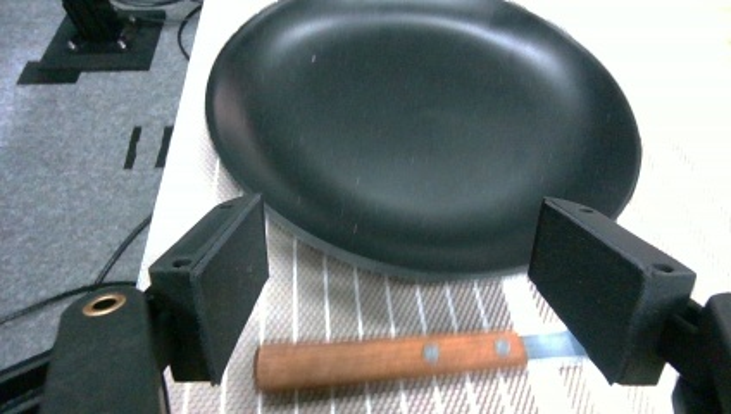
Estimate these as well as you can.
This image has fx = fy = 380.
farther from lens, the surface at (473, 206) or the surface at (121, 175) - The surface at (121, 175).
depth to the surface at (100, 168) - 91.8 cm.
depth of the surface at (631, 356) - 7.1 cm.
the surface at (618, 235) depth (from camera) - 7.8 cm.
